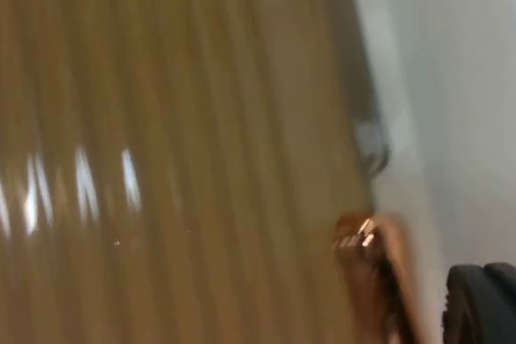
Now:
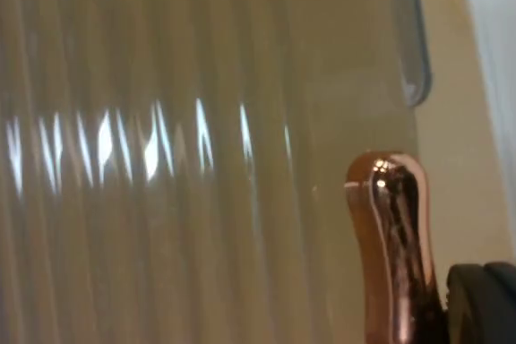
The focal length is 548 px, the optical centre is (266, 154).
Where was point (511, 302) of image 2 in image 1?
on the gripper
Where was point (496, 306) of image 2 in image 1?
on the gripper
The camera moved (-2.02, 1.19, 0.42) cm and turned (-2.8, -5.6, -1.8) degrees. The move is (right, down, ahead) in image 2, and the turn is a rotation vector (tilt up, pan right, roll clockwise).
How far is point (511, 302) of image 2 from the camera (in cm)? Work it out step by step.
Match in image 1: it moves with the camera, so can't triangulate
Depth by eye ≈ 12.1 cm
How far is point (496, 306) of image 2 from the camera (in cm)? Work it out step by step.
Match in image 1: it moves with the camera, so can't triangulate
Depth by eye ≈ 12.0 cm
